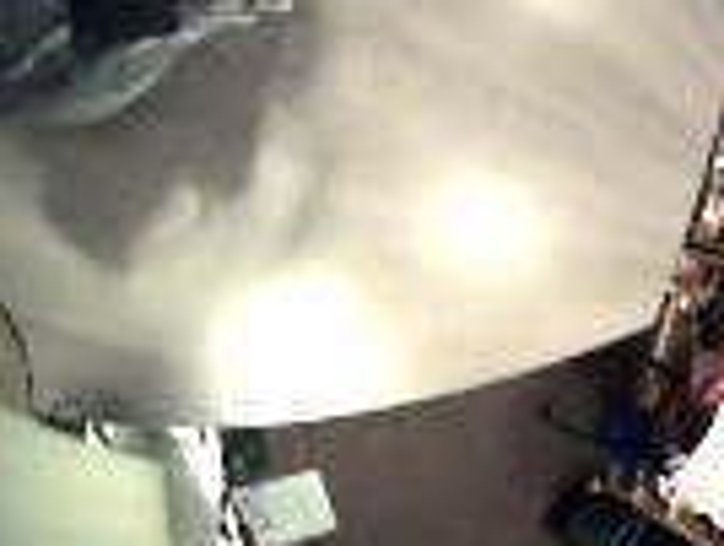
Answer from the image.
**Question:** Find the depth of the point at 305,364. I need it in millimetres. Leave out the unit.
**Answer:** 320

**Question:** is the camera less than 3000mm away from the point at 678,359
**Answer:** yes

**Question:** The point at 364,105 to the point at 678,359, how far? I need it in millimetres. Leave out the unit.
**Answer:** 2152

